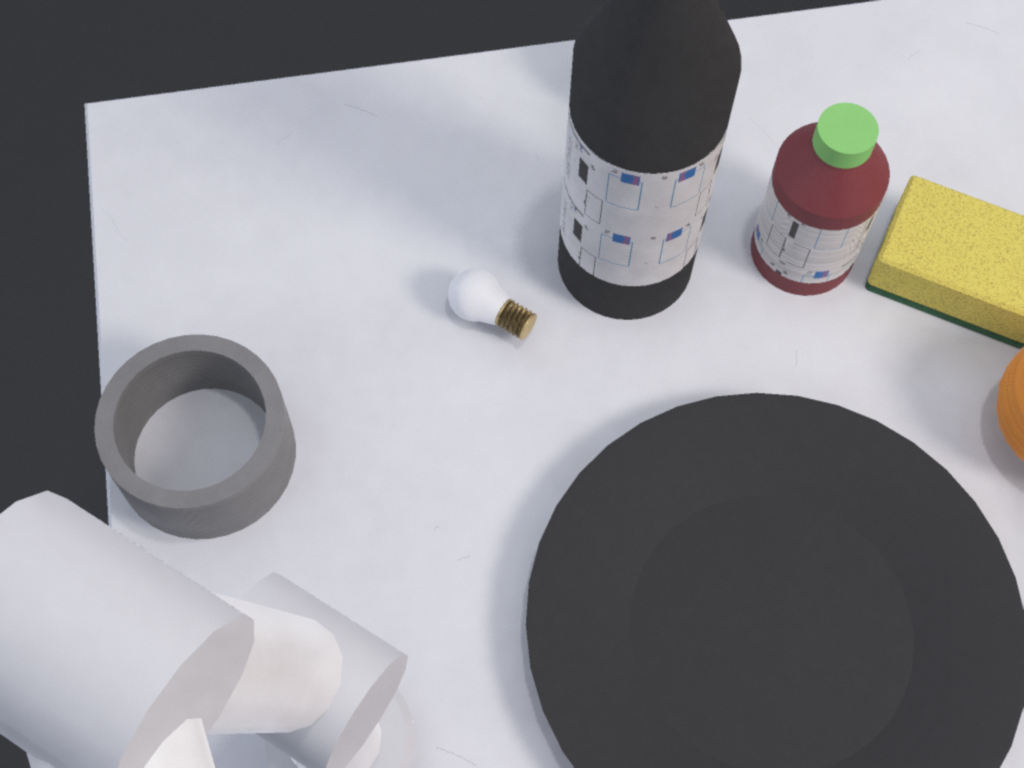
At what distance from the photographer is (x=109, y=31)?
1.96 meters

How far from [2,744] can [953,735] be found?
1161mm

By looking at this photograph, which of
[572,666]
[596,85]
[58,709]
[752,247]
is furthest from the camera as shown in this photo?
[752,247]

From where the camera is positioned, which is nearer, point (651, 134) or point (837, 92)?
point (651, 134)

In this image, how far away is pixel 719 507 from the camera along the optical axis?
77.7 centimetres

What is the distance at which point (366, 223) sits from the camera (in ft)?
2.79

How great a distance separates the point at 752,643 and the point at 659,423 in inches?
4.80

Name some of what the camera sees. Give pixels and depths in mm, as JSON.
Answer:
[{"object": "bottle", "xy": [820, 201], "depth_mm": 752}, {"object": "plate", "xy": [773, 599], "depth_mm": 757}]

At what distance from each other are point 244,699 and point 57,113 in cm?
160.7

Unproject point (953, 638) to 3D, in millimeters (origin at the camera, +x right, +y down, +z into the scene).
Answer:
(219, 126, 743)

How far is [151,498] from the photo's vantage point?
0.73 m

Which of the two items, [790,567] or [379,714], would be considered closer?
[379,714]

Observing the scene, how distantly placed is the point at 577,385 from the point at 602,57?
0.705 feet

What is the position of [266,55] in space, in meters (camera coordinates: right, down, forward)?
(-0.319, -0.427, 1.945)

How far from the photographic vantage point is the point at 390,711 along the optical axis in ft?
2.30

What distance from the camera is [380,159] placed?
866 millimetres

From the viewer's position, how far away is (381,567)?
30.16 inches

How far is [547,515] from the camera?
2.554 feet
